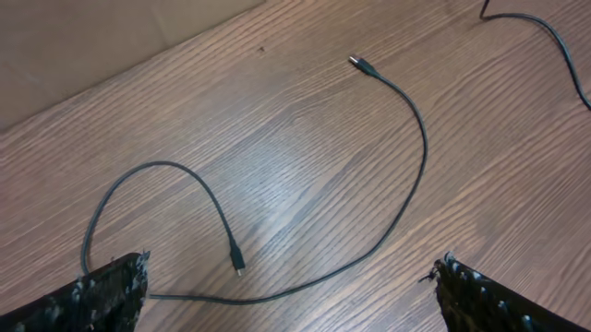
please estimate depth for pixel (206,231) In this image, the depth of pixel (206,231) is roughly 350 mm.
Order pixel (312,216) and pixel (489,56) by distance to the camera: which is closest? Comparing how far pixel (312,216) and pixel (489,56) are from the camera, the nearer is pixel (312,216).
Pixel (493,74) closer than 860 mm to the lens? Yes.
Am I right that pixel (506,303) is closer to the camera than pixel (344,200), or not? Yes.
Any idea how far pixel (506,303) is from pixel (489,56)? Straight-line distance, pixel (506,303) to pixel (489,56): 513 mm.
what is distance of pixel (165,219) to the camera In this image, the depth of pixel (165,219) is roughly 347 mm.
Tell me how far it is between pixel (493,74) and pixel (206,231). The estimated distance from pixel (206,231) to pixel (493,74) is 473 mm.
